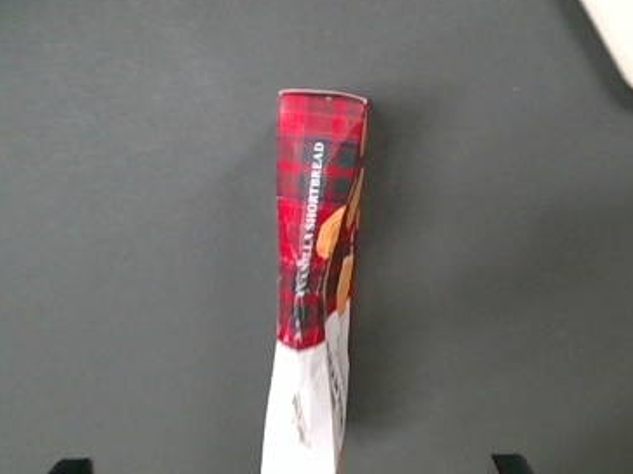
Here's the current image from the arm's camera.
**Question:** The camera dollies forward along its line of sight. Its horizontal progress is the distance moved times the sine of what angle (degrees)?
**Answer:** 10

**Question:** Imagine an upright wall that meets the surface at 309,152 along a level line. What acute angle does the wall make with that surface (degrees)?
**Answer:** 82

